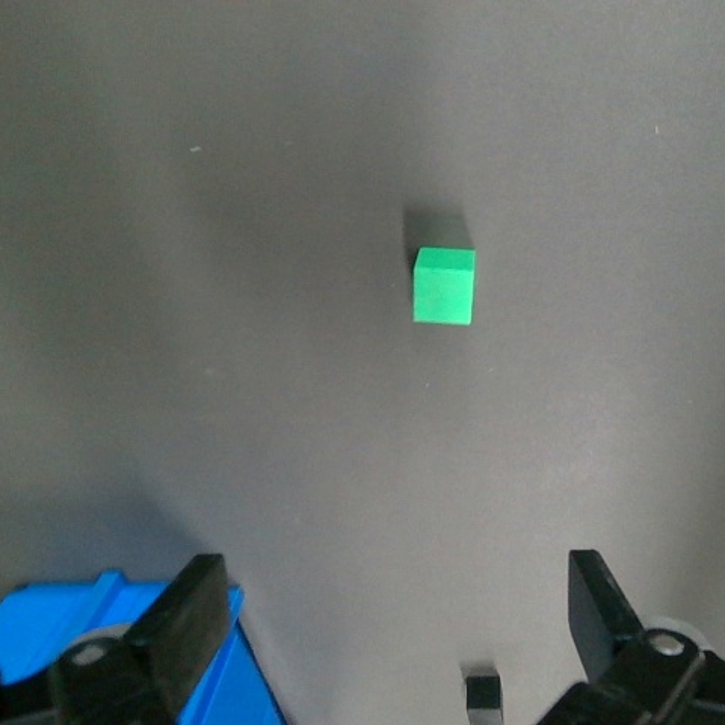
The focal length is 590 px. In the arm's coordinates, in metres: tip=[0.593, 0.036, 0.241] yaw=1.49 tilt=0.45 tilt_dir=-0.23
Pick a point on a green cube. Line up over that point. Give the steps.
Green cube: at (443, 280)
Spot straight below the gripper: (444, 290)
Offset right in the picture ≈ 0.000 m
Offset up in the picture ≈ 0.006 m
Picture right, in the arm's axes = (cos(yaw), sin(yaw)) = (cos(1.49), sin(1.49)) = (0.081, 0.997)
Picture up, in the arm's axes = (-sin(yaw), cos(yaw)) = (-0.997, 0.081)
Move = offset right × picture right + offset up × picture up = 0.000 × (0.081, 0.997) + 0.006 × (-0.997, 0.081) = (-0.006, 0.000) m
New position = tip + move = (0.593, 0.036) + (-0.006, 0.000) = (0.587, 0.036) m
Length of the move = √((-0.006)² + 0.000²) = 0.006 m
Lined up before moving (within 0.02 m)? 0.006 < 0.02, so yes
